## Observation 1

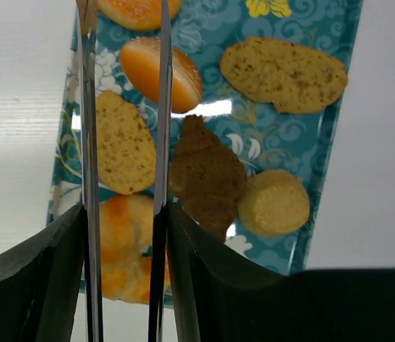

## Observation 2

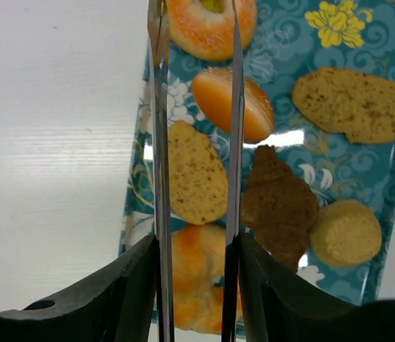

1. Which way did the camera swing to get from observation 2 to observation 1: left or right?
right
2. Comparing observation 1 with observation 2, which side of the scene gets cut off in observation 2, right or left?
right
